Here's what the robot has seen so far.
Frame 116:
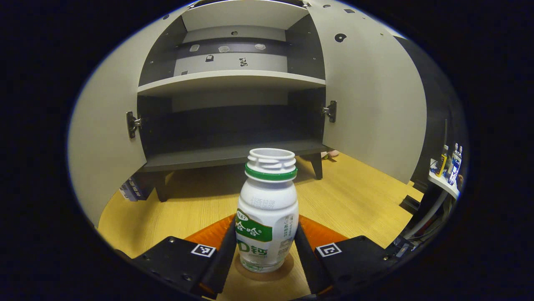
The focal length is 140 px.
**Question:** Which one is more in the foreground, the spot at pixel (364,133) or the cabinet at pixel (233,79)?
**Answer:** The spot at pixel (364,133)

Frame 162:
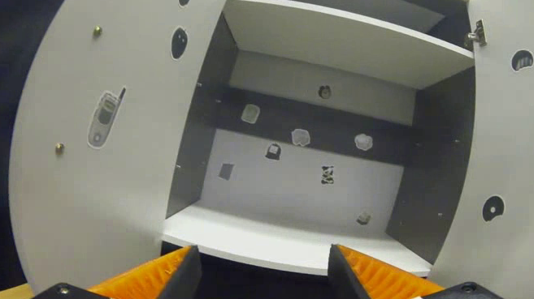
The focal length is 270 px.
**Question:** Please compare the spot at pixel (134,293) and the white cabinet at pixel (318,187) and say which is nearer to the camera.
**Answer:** The spot at pixel (134,293)

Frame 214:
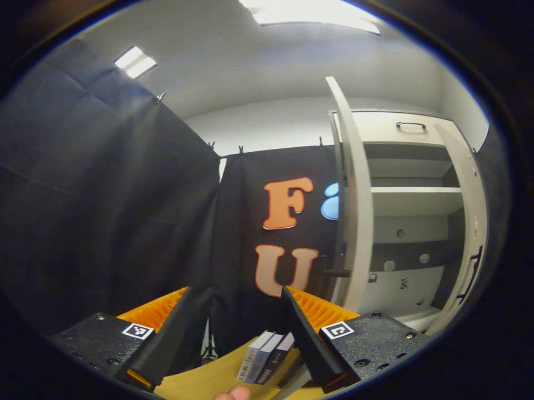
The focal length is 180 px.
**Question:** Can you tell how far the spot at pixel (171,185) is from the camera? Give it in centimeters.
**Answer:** About 63.9 cm

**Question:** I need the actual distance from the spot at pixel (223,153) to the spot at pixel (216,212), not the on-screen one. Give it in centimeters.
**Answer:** About 58.4 cm

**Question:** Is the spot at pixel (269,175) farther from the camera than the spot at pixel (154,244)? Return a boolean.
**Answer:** True

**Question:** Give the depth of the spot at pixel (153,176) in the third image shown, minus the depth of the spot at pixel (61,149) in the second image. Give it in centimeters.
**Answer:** 40.1 cm

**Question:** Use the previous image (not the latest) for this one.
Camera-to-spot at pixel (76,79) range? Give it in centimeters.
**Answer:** About 13.7 cm

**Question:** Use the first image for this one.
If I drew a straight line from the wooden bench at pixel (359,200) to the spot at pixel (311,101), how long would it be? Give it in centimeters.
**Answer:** About 33.6 cm

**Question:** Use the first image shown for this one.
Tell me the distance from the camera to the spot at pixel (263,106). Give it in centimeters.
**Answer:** About 45.6 cm

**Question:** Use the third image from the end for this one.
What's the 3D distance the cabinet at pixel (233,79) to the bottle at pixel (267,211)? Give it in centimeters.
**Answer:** About 28.5 cm

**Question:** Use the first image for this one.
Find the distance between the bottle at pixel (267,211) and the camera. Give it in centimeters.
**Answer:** About 8.9 cm

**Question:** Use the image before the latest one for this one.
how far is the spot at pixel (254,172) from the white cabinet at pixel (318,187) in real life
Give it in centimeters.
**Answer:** About 15.9 cm

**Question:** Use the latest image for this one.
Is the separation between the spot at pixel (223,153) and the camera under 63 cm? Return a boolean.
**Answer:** False

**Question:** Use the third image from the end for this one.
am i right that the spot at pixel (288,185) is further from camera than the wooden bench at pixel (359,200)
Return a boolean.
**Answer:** False

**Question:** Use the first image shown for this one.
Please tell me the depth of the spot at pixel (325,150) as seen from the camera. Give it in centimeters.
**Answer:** About 29.5 cm

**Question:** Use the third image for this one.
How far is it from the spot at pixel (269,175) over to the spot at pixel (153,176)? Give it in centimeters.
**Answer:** About 65.8 cm

